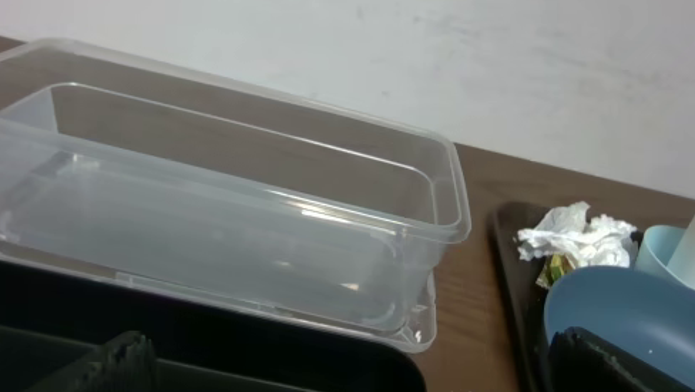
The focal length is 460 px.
Input: Give an estimate of the distance between pixel [621, 250] and pixel [74, 240]. (in millimetres) Tell me briefly.
Output: Around 435 mm, point to point.
Input: Give an estimate of the distance between pixel [476, 258] and pixel [107, 338]. (in millimetres) Tell me briefly.
Output: Around 295 mm, point to point.
Input: Give an estimate of the distance between pixel [128, 260] and pixel [64, 34]. (in millimetres) Tell me briefly.
Output: Around 420 mm, point to point.
Input: How much farther than pixel [74, 240] is pixel [476, 258] from the camera, in millimetres? Tell me briefly.
Output: Roughly 104 mm farther from the camera.
Input: the depth at pixel [64, 34], in millimetres? Tell me briefly.
Output: 581 mm or so.
Input: Distance of pixel [107, 338] from the lens, in millimetres? Tell me briefly.
Output: Maybe 266 mm.
Input: Which is more close to camera, pixel [91, 111] or pixel [128, 260]? Answer in a sentence.
Output: It looks like pixel [128, 260] is nearer.
